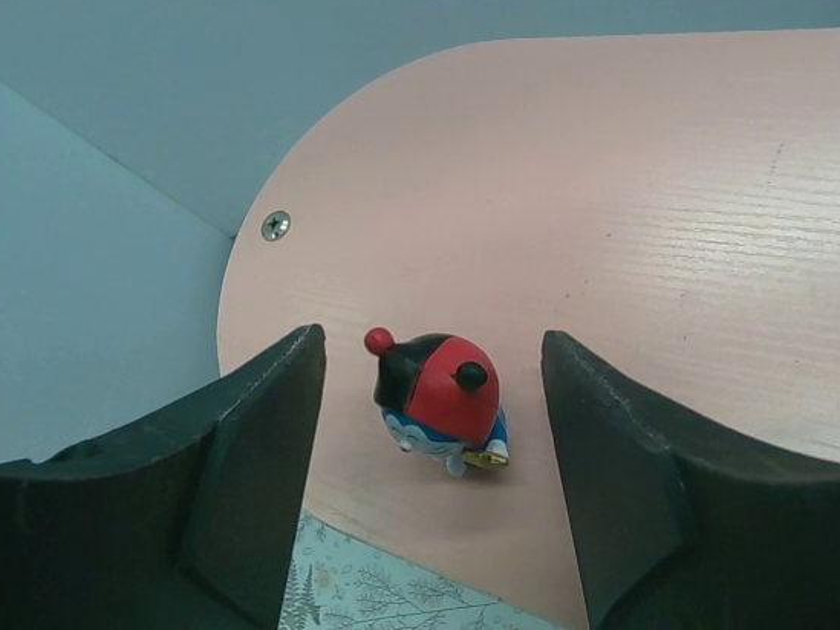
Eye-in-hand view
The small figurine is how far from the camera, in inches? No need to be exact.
5 inches
